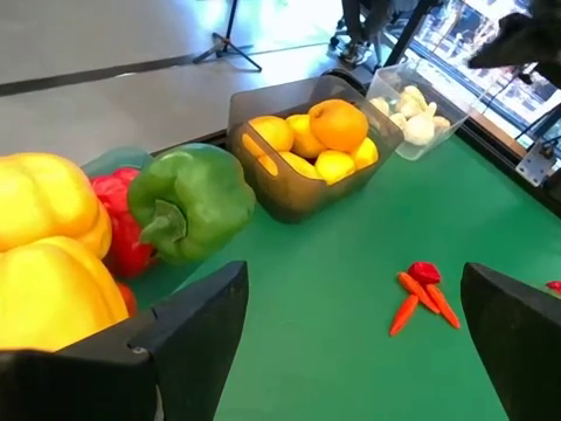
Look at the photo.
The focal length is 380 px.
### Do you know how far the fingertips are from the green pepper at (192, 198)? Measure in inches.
6.1 inches.

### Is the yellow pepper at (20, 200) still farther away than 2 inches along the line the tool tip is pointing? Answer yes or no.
Yes.

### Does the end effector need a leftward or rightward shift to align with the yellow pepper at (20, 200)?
Left.

